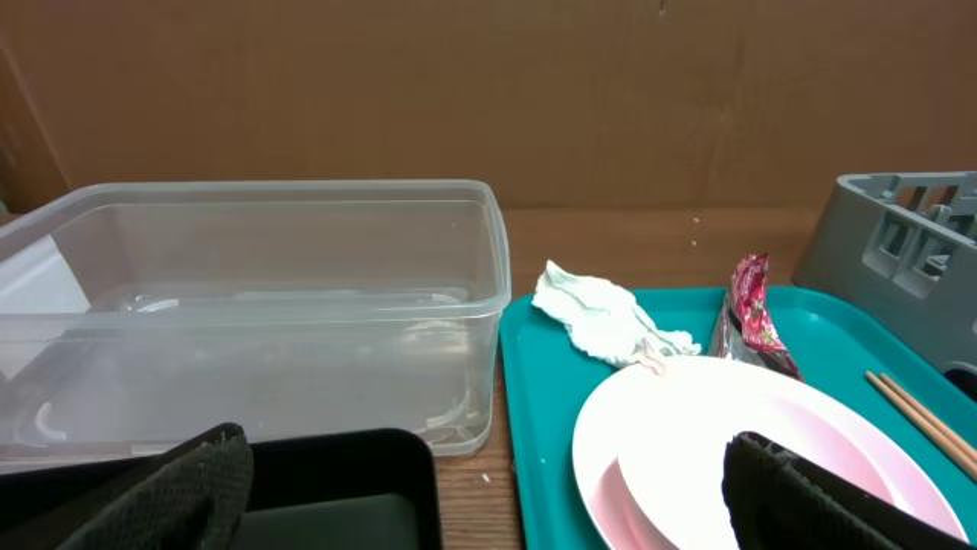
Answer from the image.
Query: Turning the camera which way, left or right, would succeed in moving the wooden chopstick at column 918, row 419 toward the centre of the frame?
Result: Right
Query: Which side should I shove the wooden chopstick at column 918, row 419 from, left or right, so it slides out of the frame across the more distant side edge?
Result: Right
